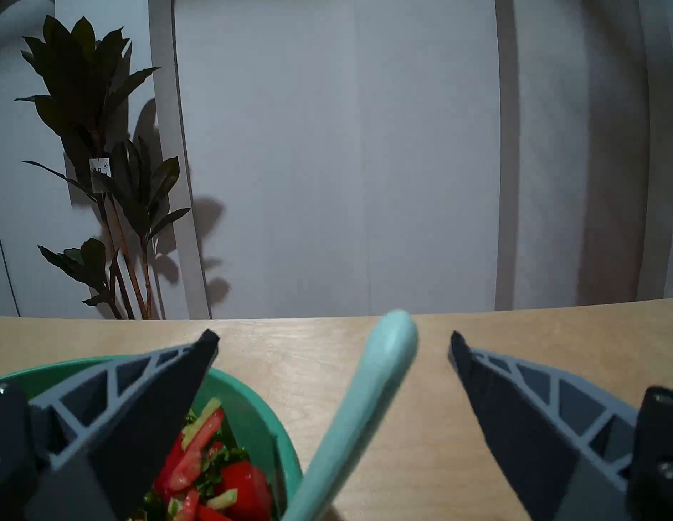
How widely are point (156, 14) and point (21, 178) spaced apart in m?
1.160

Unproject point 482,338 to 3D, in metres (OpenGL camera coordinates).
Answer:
(0.148, -0.080, -0.346)

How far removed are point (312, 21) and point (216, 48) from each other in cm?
42.3

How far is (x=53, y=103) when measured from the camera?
1003 mm

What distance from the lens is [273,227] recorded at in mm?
1558

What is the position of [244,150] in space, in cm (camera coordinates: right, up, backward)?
(-40.1, 47.9, -147.6)

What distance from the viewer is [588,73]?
1.277 meters

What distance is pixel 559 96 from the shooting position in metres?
1.317

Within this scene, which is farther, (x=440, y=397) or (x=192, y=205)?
(x=192, y=205)

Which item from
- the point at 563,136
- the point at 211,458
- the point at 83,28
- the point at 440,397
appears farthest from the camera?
the point at 563,136

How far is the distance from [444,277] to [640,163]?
1.059 metres

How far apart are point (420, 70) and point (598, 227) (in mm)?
1059

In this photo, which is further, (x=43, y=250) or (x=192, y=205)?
(x=192, y=205)

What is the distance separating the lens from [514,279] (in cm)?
153.3

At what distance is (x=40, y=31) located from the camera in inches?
53.53

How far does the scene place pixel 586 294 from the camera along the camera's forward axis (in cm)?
152.1

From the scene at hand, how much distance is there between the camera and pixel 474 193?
50.09 inches

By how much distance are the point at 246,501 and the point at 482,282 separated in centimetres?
137.5

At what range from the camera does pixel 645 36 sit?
3.861 ft

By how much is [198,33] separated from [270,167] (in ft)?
2.170

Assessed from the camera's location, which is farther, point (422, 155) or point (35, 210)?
point (35, 210)

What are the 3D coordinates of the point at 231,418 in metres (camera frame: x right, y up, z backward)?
(-0.052, -0.078, -0.167)

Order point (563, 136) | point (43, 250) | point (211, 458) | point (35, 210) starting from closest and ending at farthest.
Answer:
point (211, 458), point (43, 250), point (563, 136), point (35, 210)
